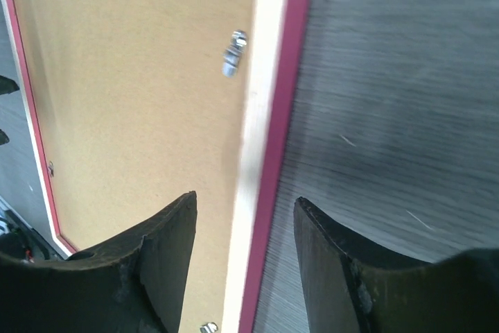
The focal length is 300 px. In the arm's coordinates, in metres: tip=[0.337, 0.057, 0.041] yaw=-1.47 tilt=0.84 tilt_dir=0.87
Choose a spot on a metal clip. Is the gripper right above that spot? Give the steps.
Metal clip: at (233, 53)
Going straight down, the gripper lands at: (268, 187)
Offset right in the picture: about -0.024 m
Offset up in the picture: about 0.071 m
Picture right, in the arm's axes = (cos(yaw), sin(yaw)) = (cos(-1.47), sin(-1.47)) = (0.101, -0.995)
Picture up, in the arm's axes = (-sin(yaw), cos(yaw)) = (0.995, 0.101)
Move = offset right * picture right + offset up * picture up = -0.024 * (0.101, -0.995) + 0.071 * (0.995, 0.101) = (0.068, 0.031) m
New position = tip + move = (0.337, 0.057) + (0.068, 0.031) = (0.405, 0.088) m
Distance to move = sqrt(0.068^2 + 0.031^2) = 0.075 m
Lined up (within 0.02 m)? 0.075 >= 0.02, so no
